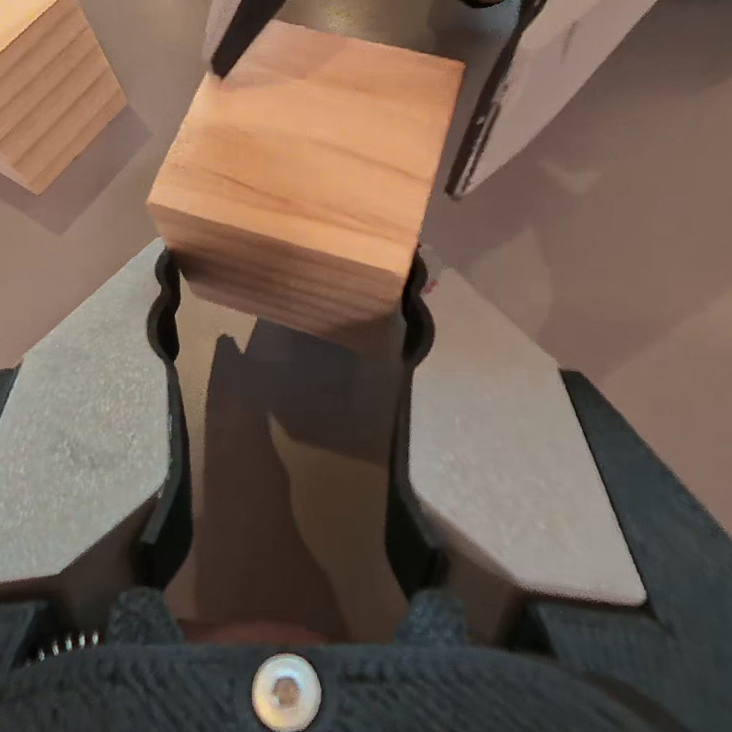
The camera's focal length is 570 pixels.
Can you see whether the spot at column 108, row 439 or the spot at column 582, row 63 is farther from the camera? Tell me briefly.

That would be the spot at column 582, row 63.

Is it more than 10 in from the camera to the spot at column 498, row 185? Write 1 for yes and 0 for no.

0

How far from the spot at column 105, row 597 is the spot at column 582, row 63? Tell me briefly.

4.4 in or so.

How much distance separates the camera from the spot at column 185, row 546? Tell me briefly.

Estimated at 3.2 in.

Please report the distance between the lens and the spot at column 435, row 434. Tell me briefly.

The spot at column 435, row 434 sits about 3.3 in away.

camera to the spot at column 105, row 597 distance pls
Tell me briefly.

It's about 2.6 in away.

